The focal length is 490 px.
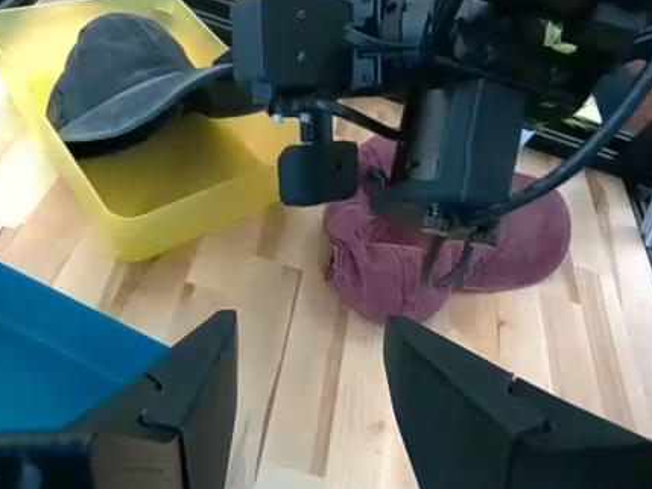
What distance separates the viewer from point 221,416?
0.268 ft

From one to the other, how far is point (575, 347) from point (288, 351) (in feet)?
0.866

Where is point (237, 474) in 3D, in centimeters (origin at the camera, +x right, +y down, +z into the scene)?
(-5.6, 14.6, 30.5)

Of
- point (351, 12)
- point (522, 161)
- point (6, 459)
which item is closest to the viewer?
point (6, 459)

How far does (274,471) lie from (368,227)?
0.643 feet

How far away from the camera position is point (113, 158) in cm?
42.0

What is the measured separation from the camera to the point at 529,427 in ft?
0.210

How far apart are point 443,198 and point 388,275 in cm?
15.5

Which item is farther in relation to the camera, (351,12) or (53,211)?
(53,211)

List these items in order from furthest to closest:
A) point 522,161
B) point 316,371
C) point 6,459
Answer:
point 522,161
point 316,371
point 6,459

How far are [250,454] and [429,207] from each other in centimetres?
19.7

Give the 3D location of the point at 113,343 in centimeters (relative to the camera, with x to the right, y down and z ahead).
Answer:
(-13.6, 6.4, 30.0)

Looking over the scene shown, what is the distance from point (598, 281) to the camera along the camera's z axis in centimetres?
51.8

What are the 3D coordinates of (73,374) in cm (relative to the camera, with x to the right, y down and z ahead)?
(-16.6, 8.6, 30.6)

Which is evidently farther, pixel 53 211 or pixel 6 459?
pixel 53 211

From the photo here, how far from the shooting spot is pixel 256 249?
1.349 feet

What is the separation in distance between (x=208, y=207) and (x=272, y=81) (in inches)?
6.11

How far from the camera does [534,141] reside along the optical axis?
0.622m

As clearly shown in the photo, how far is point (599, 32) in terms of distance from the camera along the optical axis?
20.9 cm

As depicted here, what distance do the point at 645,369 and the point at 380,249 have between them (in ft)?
0.907

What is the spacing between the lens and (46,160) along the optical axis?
396 millimetres

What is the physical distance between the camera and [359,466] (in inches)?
13.11
